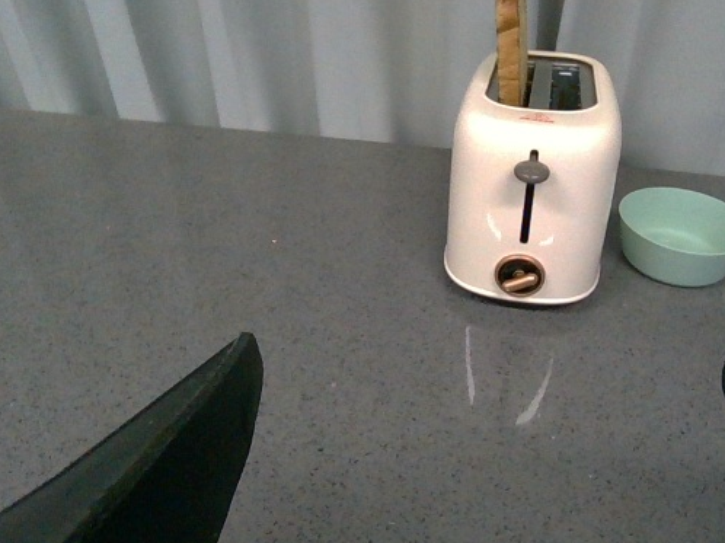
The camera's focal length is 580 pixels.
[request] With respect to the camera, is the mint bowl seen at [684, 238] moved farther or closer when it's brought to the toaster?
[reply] closer
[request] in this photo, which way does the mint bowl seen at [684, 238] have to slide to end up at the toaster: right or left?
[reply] left
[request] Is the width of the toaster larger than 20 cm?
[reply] no
